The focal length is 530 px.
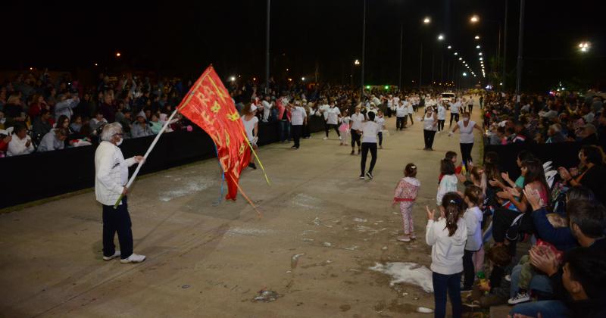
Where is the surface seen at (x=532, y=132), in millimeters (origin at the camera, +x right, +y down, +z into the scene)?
(6511, -764, 14922)

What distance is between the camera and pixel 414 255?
7742mm

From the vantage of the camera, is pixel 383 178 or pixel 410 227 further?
pixel 383 178

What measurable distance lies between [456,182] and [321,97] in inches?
956

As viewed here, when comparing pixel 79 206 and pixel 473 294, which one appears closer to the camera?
pixel 473 294

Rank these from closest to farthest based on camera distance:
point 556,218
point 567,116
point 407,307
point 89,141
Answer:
point 556,218, point 407,307, point 89,141, point 567,116

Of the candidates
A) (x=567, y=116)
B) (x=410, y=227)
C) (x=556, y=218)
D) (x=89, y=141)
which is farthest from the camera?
(x=567, y=116)

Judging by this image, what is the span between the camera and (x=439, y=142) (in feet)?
72.8

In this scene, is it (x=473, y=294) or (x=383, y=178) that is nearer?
(x=473, y=294)

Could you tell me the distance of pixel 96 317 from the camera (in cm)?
569

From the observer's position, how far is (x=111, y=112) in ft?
51.5

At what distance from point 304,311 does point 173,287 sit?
1.75m

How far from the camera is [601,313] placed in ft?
10.2

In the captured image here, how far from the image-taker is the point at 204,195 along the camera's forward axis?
37.8 ft

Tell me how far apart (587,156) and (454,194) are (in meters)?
3.63

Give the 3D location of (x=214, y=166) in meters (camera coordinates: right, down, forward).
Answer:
(-2.59, 0.23, 15.40)

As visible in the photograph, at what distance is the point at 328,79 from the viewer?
186 ft

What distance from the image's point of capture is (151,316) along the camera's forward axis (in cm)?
571

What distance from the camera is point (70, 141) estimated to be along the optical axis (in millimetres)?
12680

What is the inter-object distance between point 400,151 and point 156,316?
14723 mm

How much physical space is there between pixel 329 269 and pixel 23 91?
13148 mm

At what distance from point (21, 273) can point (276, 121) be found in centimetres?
1519

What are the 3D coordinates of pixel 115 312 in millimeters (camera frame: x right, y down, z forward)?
(-2075, 1698, 5812)
